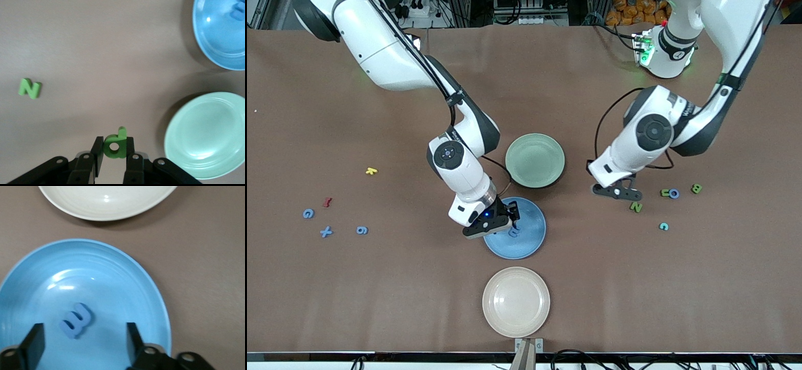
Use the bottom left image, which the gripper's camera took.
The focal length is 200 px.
Robot self-check: advance 10 centimeters in gripper direction; still short of the blue plate at (102, 283)? No.
How far is the blue plate at (102, 283) displaced vertically from the end effector's aim, in the end effector frame? 2 centimeters up.
In this wrist-cam shot, is the blue plate at (102, 283) on the left or the right side of the fingers? Right.
